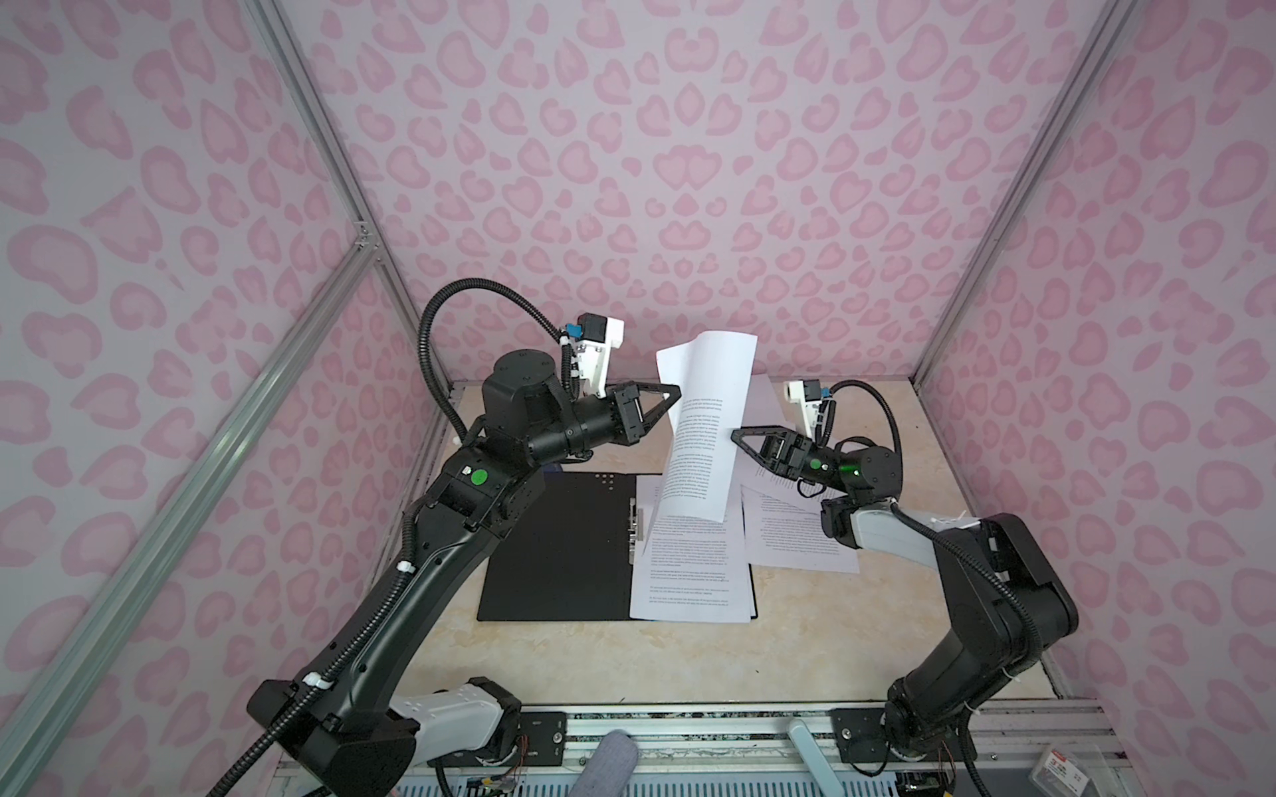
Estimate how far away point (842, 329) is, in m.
1.160
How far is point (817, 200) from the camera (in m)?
0.932
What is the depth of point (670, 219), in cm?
95.8
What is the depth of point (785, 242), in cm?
99.1
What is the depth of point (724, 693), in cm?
79.5
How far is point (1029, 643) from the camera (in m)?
0.467
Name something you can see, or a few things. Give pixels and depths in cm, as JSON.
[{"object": "grey foam roller handle", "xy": [611, 767], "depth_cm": 69.8}]
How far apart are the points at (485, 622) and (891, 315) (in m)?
1.049
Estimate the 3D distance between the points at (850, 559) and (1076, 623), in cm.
45.8
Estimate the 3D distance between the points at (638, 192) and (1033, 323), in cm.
76.1
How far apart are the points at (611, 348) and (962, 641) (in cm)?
47.6
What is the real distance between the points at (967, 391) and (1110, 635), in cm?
51.7
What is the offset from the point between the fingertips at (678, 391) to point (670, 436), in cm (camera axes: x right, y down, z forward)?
-1.0, 5.4, 0.4
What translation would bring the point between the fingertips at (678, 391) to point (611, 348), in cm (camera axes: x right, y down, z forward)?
-7.6, -4.3, -5.8
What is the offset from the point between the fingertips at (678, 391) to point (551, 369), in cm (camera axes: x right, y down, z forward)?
-12.4, -1.1, -14.1
